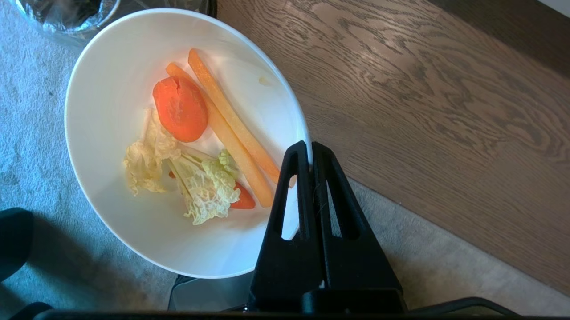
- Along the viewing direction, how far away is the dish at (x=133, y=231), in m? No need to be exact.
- 0.15 metres
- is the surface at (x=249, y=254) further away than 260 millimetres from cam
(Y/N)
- N
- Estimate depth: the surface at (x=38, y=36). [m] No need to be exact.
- 0.73 metres
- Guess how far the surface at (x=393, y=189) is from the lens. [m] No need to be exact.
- 0.74 metres
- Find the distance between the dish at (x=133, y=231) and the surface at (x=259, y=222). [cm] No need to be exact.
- 6 centimetres
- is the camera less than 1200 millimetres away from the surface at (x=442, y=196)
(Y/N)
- Y
